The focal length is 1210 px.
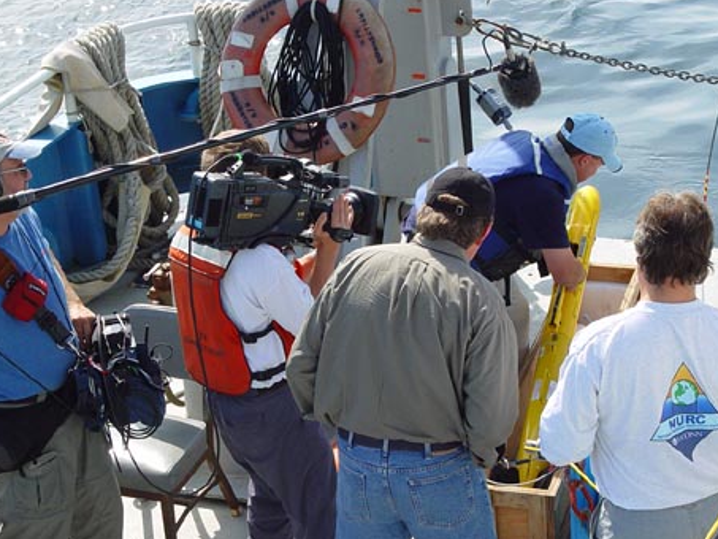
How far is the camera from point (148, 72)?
13.6 m

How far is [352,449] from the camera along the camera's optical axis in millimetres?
3009

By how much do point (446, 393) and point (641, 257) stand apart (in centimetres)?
55

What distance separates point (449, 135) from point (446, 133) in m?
0.03

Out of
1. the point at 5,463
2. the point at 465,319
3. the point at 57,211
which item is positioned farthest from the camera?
the point at 57,211

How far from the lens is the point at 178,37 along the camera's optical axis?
49.3ft

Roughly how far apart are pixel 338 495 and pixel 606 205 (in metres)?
6.79

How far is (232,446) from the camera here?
3.59 meters

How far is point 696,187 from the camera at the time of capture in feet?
32.5

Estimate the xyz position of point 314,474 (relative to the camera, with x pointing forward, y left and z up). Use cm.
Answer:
(356, 13, -60)

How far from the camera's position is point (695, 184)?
32.9 feet

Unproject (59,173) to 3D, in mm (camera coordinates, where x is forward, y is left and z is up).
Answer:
(6343, 1569, 502)

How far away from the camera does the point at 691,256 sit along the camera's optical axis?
267 centimetres

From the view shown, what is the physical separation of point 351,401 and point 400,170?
310 centimetres

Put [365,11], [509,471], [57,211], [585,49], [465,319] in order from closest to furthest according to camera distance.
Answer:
[465,319], [509,471], [365,11], [57,211], [585,49]

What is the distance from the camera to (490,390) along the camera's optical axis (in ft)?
9.37

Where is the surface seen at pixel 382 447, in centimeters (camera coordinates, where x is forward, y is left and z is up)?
(296, -6, -44)

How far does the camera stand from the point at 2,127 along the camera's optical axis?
11.5m

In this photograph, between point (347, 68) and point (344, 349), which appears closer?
point (344, 349)

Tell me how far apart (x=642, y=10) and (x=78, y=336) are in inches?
483

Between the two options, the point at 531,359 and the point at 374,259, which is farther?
the point at 531,359

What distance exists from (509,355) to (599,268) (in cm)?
259

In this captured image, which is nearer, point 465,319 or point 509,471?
point 465,319
